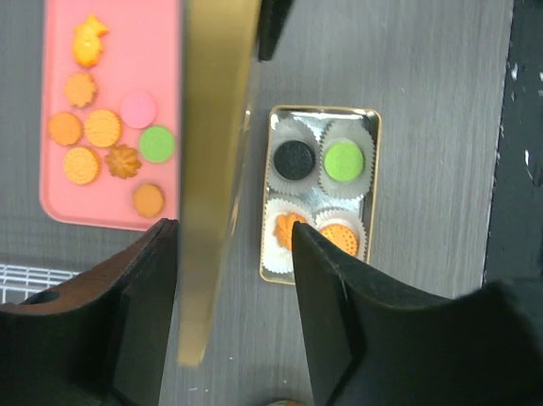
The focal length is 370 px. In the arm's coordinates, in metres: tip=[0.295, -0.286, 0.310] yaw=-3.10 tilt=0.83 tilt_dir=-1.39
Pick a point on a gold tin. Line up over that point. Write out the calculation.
Gold tin: pixel (373, 191)
Where the gripper would land: (234, 227)
Gap right in the picture ≈ 0.109 m
Gap up in the picture ≈ -0.005 m (measured parallel to the ground, though from here the point appears above the landing spot)
Picture right, in the arm's axes = (cos(yaw), sin(yaw)) = (cos(-3.10), sin(-3.10)) = (-0.999, -0.042)
Picture up, in the arm's axes = (-sin(yaw), cos(yaw)) = (0.042, -0.999)
Move = gap right × picture right + gap up × picture up = 0.109 × (-0.999, -0.042) + (-0.005) × (0.042, -0.999) = (-0.109, 0.000) m
Target = tip + move = (0.295, -0.286) + (-0.109, 0.000) = (0.186, -0.286) m
Distance to move = √((-0.109)² + 0.000²) = 0.109 m
Lined up before moving (within 0.02 m)? 0.109 ≥ 0.02, so no
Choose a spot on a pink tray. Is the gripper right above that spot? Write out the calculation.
Pink tray: pixel (58, 31)
Where the gripper would land: (234, 227)
Gap right in the picture ≈ -0.266 m
Gap up in the picture ≈ 0.188 m
Picture right, in the arm's axes = (cos(yaw), sin(yaw)) = (cos(-3.10), sin(-3.10)) = (-0.999, -0.042)
Picture up, in the arm's axes = (-sin(yaw), cos(yaw)) = (0.042, -0.999)
Move = gap right × picture right + gap up × picture up = -0.266 × (-0.999, -0.042) + 0.188 × (0.042, -0.999) = (0.274, -0.177) m
Target = tip + move = (0.295, -0.286) + (0.274, -0.177) = (0.569, -0.463) m
Distance to move = √(0.274² + (-0.177)²) = 0.326 m
Lined up (within 0.02 m)? 0.326 ≥ 0.02, so no
